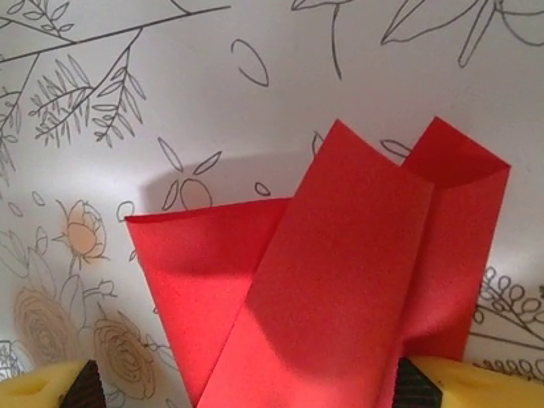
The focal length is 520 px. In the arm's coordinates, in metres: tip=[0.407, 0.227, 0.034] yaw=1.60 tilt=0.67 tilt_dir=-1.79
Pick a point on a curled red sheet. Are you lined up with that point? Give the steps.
Curled red sheet: at (294, 301)
Where the gripper would land if lowered vertically: (286, 350)
Offset right in the picture ≈ 0.001 m
Offset up in the picture ≈ 0.011 m
Picture right, in the arm's axes = (cos(yaw), sin(yaw)) = (cos(1.60), sin(1.60)) = (-0.029, 1.000)
Picture up, in the arm's axes = (-sin(yaw), cos(yaw)) = (-1.000, -0.029)
Move = offset right · picture right + offset up · picture up = 0.001 · (-0.029, 1.000) + 0.011 · (-1.000, -0.029) = (-0.011, 0.001) m
New position = tip + move = (0.407, 0.227) + (-0.011, 0.001) = (0.396, 0.228) m
Distance to move = √((-0.011)² + 0.001²) = 0.011 m
Lined up (within 0.02 m)? 0.011 < 0.02, so yes
